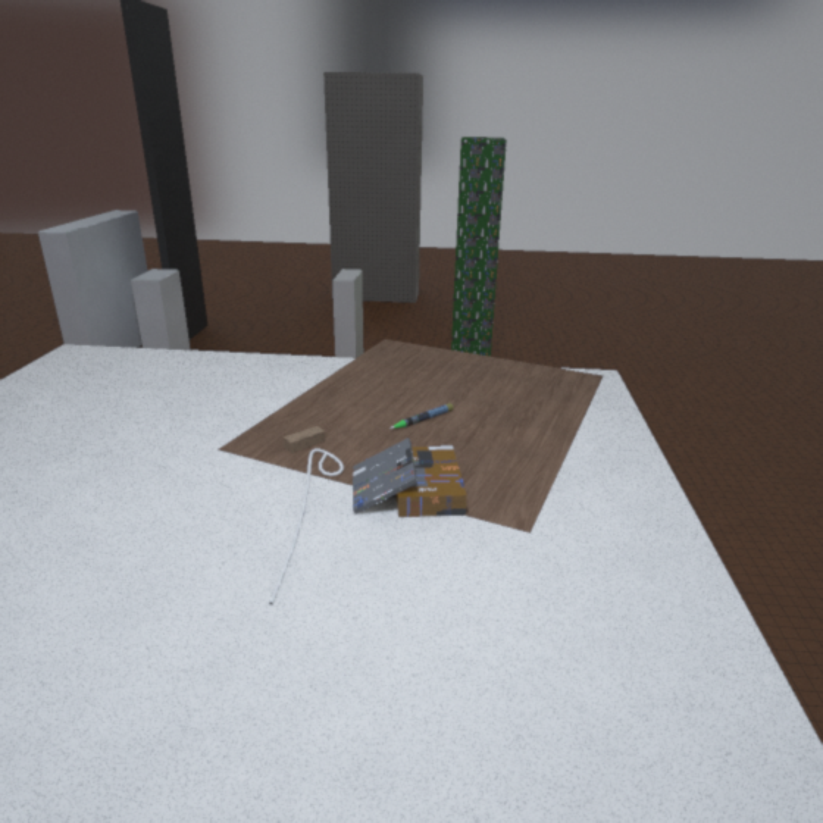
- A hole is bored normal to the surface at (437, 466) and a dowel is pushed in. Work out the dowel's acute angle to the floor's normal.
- 0°
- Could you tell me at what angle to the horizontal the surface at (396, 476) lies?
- 29°
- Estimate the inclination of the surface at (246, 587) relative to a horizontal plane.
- 0°
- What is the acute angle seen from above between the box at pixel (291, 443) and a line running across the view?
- 42°
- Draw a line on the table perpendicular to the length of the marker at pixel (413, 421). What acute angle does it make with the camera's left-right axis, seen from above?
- 50°
